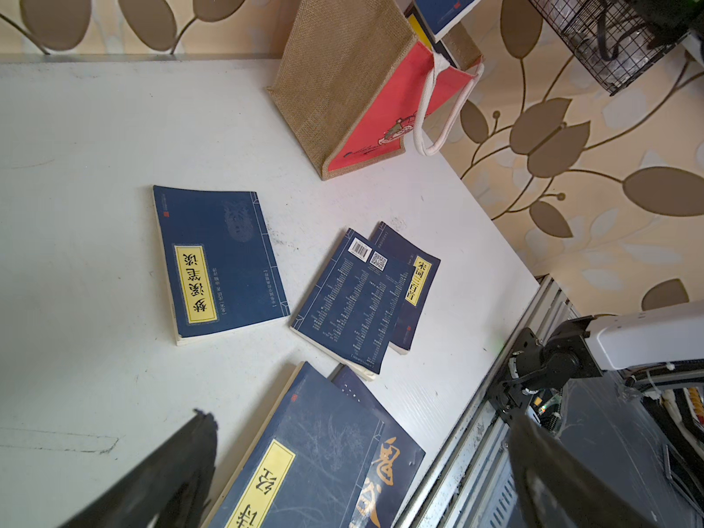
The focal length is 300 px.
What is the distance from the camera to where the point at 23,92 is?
376 millimetres

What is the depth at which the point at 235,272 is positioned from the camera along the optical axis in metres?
0.379

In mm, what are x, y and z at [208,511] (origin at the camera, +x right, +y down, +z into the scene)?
(-135, 219, 284)

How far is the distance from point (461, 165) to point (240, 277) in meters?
0.645

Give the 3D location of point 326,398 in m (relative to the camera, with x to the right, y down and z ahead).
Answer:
(-0.029, 0.148, 0.348)

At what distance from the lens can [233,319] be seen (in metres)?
0.354

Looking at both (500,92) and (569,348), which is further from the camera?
(500,92)

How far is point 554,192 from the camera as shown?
0.648 meters

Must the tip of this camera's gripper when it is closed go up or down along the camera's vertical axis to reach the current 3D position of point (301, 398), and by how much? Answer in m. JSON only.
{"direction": "down", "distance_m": 0.092}

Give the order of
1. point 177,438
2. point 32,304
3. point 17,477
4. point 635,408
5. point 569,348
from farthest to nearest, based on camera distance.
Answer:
1. point 635,408
2. point 569,348
3. point 32,304
4. point 17,477
5. point 177,438

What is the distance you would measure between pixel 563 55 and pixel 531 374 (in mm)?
568

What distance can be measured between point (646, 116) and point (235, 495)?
809 mm

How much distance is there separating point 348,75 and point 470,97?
411mm

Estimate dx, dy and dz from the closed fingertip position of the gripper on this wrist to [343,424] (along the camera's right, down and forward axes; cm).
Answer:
(-1.3, 12.7, 25.1)

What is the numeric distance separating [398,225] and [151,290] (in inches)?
15.49

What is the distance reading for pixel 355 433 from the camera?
0.349m

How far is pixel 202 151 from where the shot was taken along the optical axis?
44.7 centimetres

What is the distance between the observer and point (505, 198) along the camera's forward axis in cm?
72.8

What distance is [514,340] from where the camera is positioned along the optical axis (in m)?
0.561

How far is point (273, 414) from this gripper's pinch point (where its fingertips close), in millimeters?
256

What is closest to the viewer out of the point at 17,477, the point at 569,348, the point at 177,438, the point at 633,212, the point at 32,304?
the point at 177,438

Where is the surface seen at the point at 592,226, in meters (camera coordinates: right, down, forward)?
(0.527, -0.076, 0.622)

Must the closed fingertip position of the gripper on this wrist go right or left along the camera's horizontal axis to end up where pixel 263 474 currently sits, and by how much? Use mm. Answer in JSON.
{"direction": "left", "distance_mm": 90}

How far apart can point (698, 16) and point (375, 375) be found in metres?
0.500

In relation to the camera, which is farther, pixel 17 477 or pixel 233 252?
pixel 233 252

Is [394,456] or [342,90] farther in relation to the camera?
[342,90]

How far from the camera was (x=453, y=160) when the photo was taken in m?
0.785
